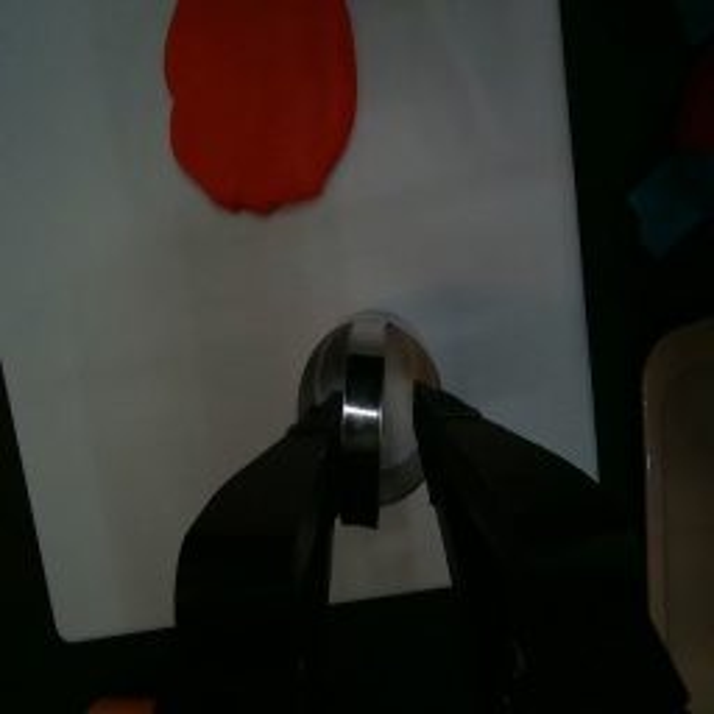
Question: I need to know: is the surface at (152,146) over 8 centimeters from the camera?
Answer: Yes

Question: At which pixel can you see the board, and how far away, in cm?
Answer: (112,336), 20.5 centimeters

Question: What's the depth to the surface at (9,428), in cm?
Answer: 21.6 centimeters

